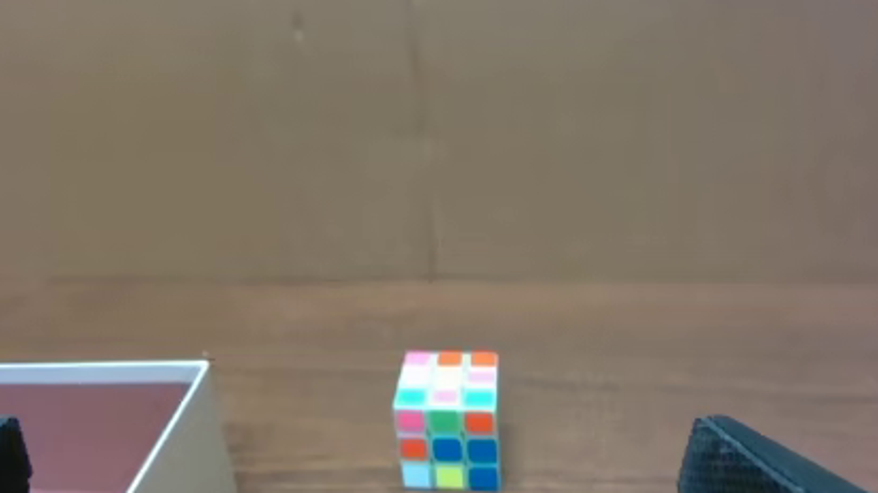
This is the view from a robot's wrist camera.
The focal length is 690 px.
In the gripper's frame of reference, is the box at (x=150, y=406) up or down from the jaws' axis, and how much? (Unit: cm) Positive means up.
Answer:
-19.3
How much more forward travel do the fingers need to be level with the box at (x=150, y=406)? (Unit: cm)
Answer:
23.1
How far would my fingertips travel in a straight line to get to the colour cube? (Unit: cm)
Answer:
31.3
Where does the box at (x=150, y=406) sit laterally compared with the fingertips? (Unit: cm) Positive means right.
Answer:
-11.1
